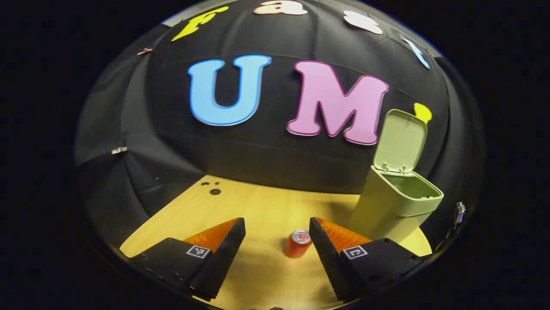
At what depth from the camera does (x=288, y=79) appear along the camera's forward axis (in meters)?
0.388

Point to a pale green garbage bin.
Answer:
(393, 206)

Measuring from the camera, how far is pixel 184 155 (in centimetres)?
59.2

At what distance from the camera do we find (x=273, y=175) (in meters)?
0.597

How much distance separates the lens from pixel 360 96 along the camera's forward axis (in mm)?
366

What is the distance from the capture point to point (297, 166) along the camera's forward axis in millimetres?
556

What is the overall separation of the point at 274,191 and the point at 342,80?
0.602 meters

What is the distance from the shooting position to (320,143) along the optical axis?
48.6cm

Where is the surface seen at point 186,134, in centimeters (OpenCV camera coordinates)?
(-40.9, -13.2, 52.8)

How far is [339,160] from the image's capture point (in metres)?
0.503

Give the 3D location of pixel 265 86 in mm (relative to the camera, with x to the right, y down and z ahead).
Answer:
(-36, -286, 410)

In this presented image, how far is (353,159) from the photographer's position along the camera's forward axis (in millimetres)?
486

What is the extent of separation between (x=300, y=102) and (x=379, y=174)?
345mm

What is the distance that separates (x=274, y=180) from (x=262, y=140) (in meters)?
0.215

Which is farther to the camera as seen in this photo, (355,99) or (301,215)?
(301,215)

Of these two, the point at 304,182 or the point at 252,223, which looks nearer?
the point at 252,223

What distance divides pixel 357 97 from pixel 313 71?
0.183 metres

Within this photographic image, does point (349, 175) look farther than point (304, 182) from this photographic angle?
No

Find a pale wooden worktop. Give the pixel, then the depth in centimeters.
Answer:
(258, 206), 52.3 centimeters

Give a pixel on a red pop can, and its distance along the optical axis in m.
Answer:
(297, 243), 0.260 m
